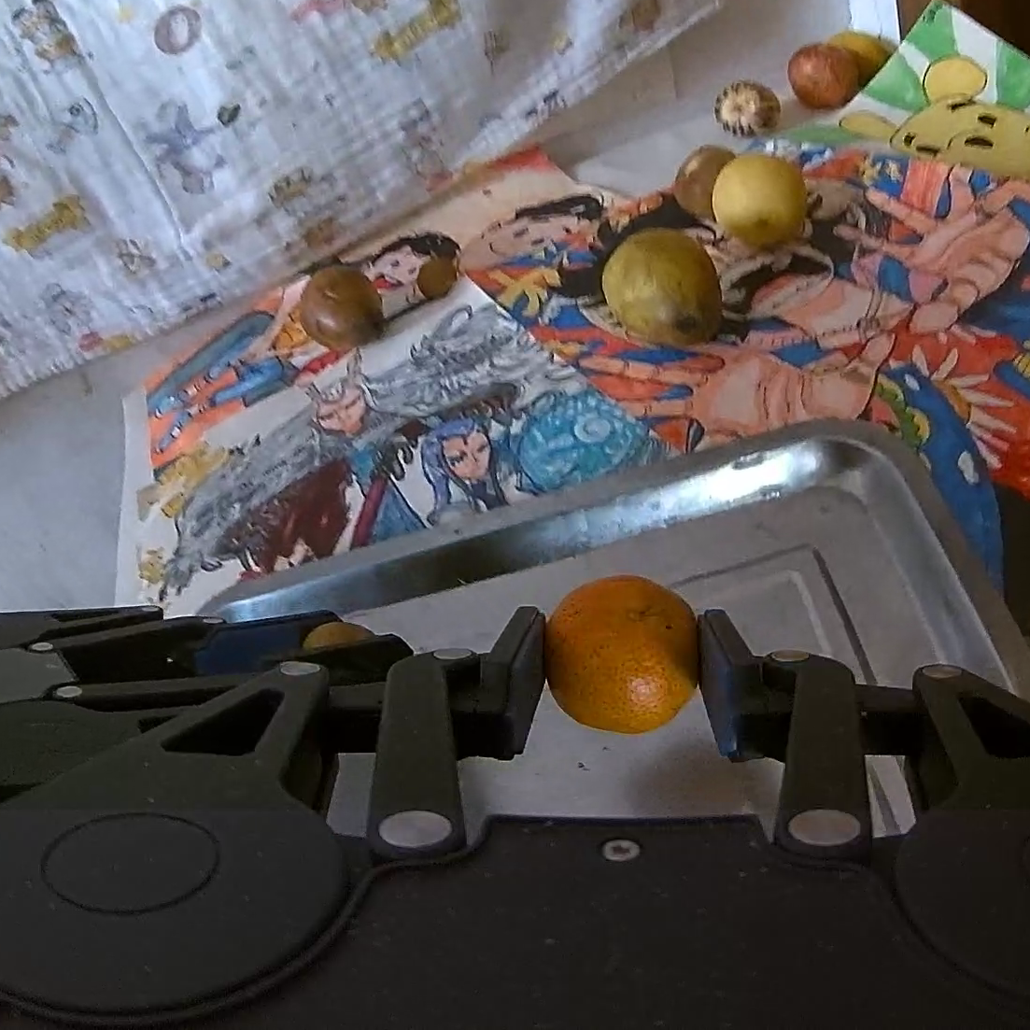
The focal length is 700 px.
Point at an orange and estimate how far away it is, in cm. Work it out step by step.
Location: (621, 640)
Edge pixels: (621, 576), (621, 732)
Size in the image = 732 - 576 = 156 px
Real size ≈ 3.0 cm
Distance = focal length · real size / size in the image = 700 · 3.0 / 156 = 13.5 cm
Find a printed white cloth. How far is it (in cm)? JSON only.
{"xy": [164, 63], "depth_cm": 33.5}
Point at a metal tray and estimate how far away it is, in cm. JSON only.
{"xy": [824, 539], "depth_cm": 23.2}
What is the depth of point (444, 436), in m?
0.321
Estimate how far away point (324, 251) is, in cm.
48.3
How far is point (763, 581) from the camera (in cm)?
22.8
